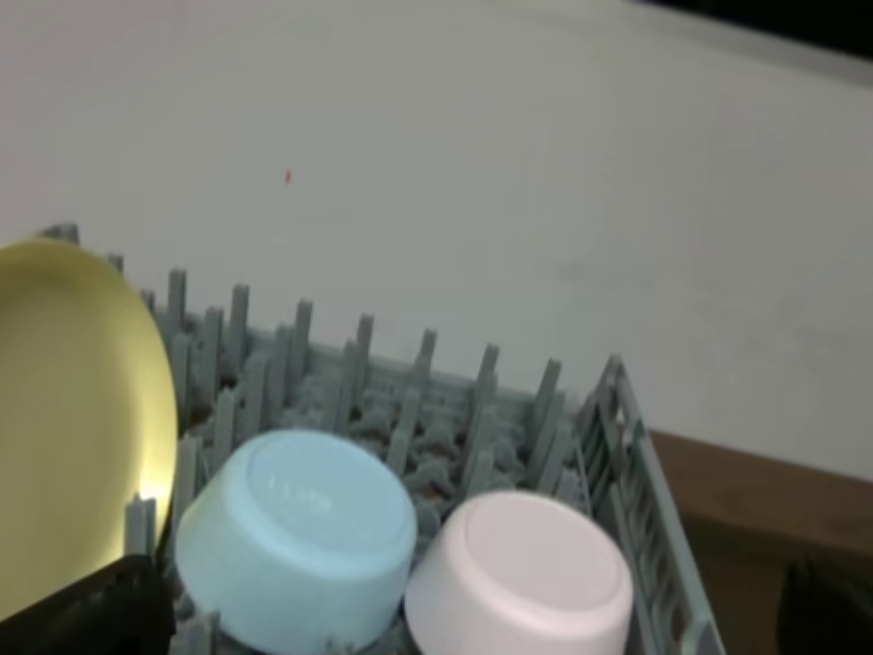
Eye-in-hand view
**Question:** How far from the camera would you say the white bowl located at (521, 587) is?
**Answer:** 294 mm

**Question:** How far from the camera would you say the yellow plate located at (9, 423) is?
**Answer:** 281 mm

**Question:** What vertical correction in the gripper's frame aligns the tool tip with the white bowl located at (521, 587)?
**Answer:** 149 mm down

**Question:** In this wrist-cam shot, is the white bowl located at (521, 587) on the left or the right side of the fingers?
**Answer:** Right

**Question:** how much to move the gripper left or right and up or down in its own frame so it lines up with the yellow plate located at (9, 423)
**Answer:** 199 mm to the left, 76 mm down

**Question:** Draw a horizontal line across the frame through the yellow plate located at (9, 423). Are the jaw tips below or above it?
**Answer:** Below

